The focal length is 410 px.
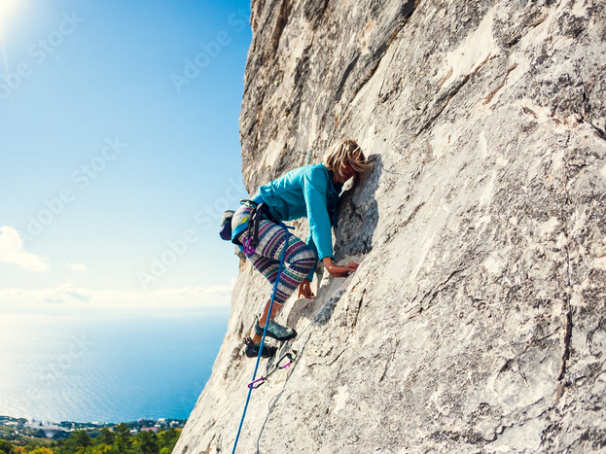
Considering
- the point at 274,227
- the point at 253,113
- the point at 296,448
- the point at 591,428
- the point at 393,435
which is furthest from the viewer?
the point at 253,113

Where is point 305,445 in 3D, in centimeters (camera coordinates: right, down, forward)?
(2, 175, 325)

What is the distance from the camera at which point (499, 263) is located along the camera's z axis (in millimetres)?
2667

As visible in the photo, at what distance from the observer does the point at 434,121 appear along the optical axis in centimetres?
370

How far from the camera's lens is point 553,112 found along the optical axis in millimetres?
2781

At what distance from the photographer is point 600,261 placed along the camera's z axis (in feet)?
7.74

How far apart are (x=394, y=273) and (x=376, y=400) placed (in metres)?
0.99

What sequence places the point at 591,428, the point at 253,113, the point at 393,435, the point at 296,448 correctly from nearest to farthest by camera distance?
1. the point at 591,428
2. the point at 393,435
3. the point at 296,448
4. the point at 253,113

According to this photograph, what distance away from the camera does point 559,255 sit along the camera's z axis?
248 cm

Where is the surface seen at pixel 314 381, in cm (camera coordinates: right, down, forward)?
(9, 136, 358)

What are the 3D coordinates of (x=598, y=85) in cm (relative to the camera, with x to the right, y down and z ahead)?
(182, -88, 263)

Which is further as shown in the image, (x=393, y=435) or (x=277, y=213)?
(x=277, y=213)

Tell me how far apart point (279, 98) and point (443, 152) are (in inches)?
182

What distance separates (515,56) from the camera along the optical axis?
10.3 feet

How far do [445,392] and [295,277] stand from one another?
2327mm

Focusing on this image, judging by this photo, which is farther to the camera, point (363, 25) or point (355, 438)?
point (363, 25)

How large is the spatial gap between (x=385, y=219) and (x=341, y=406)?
1.70 m

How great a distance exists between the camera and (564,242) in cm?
248

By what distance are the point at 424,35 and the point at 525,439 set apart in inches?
139

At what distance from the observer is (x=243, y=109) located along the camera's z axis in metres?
8.95

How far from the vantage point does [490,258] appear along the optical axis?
2.72m

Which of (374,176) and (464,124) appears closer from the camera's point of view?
(464,124)

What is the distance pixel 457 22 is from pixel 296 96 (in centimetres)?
355
